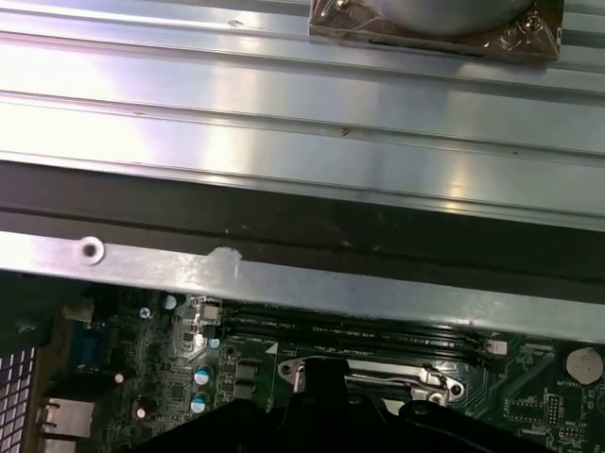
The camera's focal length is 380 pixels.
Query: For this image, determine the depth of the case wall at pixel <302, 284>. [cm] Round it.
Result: 6 cm
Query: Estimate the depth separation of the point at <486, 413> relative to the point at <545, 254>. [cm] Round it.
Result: 14 cm
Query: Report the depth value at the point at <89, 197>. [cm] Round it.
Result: 6 cm
